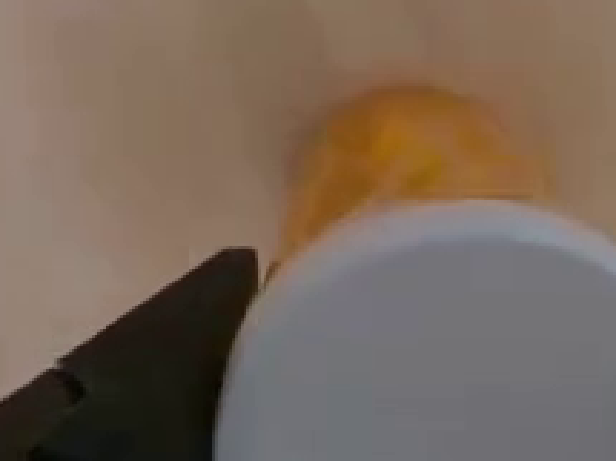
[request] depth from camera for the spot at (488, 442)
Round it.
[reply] 0.08 m
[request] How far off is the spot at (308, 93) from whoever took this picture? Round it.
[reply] 0.14 m
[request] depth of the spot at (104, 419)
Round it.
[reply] 0.07 m
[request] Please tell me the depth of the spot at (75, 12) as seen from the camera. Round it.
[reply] 0.13 m
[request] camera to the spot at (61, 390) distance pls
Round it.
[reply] 0.07 m
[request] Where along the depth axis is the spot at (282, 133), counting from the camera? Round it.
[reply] 0.14 m
